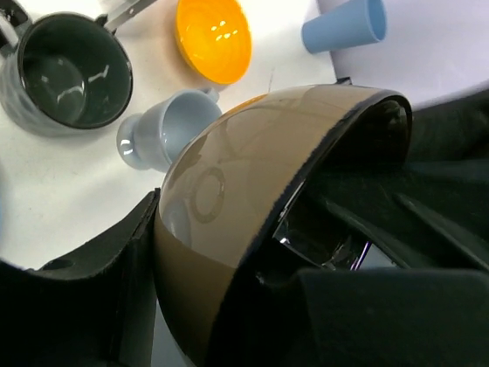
(1) Find the orange bowl @ 212,32 in the image. Is the blue cup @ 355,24 to the right or left of it?
Solution: right
(2) In the wrist camera image, which vertical direction is the dark mug from the blue cup? Reply with down or up.
Solution: down
(3) The blue cup is fixed in place; which horizontal direction should the dark mug be shifted to reach it?
Solution: right
